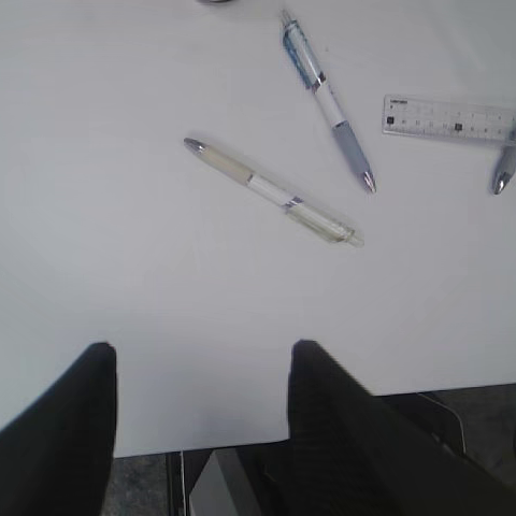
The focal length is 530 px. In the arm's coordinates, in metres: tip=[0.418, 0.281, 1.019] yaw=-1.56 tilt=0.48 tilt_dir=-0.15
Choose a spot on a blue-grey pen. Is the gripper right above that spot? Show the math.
Blue-grey pen: pixel (296, 43)
Where the gripper would land: (167, 322)
Error right in the image ≈ 0.088 m
Error up in the image ≈ 0.201 m
Image right, in the arm's axes = (cos(yaw), sin(yaw)) = (cos(-1.56), sin(-1.56)) = (0.011, -1.000)
Image up, in the arm's axes = (-sin(yaw), cos(yaw)) = (1.000, 0.011)
Move = error right × image right + error up × image up = 0.088 × (0.011, -1.000) + 0.201 × (1.000, 0.011) = (0.202, -0.086) m
Target = tip + move = (0.418, 0.281) + (0.202, -0.086) = (0.620, 0.195) m
Length of the move = √(0.202² + (-0.086)²) = 0.220 m
Lined up (within 0.02 m)? 0.220 ≥ 0.02, so no
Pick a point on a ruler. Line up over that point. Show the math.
Ruler: pixel (409, 115)
Where the gripper would land: (167, 322)
Error right in the image ≈ 0.177 m
Error up in the image ≈ 0.155 m
Image right, in the arm's axes = (cos(yaw), sin(yaw)) = (cos(-1.56), sin(-1.56)) = (0.011, -1.000)
Image up, in the arm's axes = (-sin(yaw), cos(yaw)) = (1.000, 0.011)
Move = error right × image right + error up × image up = 0.177 × (0.011, -1.000) + 0.155 × (1.000, 0.011) = (0.157, -0.175) m
Target = tip + move = (0.418, 0.281) + (0.157, -0.175) = (0.575, 0.106) m
Length of the move = √(0.157² + (-0.175)²) = 0.235 m
Lined up before the move (within 0.02 m)? 0.235 ≥ 0.02, so no
